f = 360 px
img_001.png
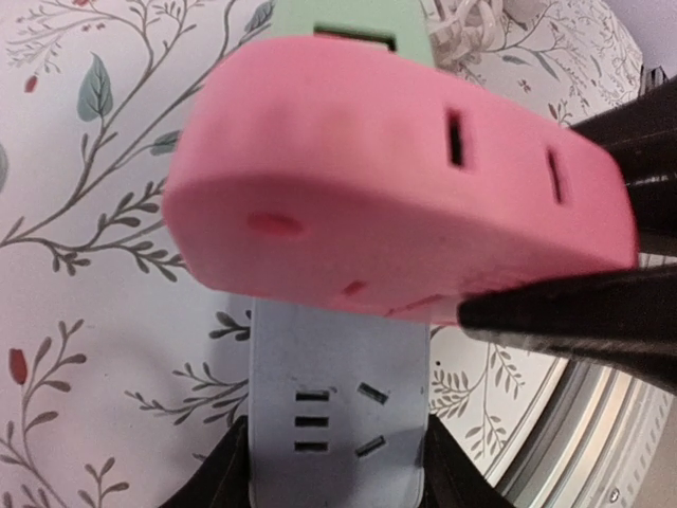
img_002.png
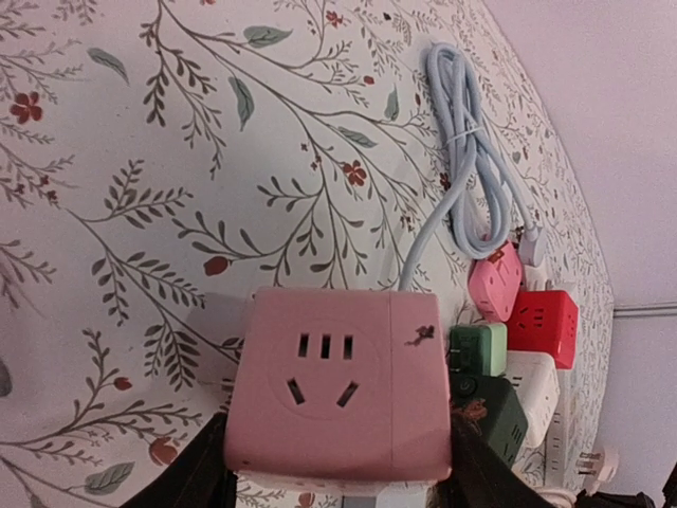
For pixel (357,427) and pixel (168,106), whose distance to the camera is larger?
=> pixel (168,106)
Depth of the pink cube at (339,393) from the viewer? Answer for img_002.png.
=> 9.4 centimeters
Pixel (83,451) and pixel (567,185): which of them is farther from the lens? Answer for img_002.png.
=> pixel (567,185)
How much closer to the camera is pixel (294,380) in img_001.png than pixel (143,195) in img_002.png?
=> 4.6 centimeters
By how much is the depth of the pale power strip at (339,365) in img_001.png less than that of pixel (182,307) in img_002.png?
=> 5.0 centimeters
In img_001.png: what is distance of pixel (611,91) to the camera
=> 23.8 centimeters
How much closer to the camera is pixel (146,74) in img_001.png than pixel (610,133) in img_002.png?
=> 34.4 centimeters
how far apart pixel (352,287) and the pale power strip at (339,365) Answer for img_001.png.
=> 3.6 centimeters
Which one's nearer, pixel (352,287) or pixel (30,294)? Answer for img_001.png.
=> pixel (352,287)
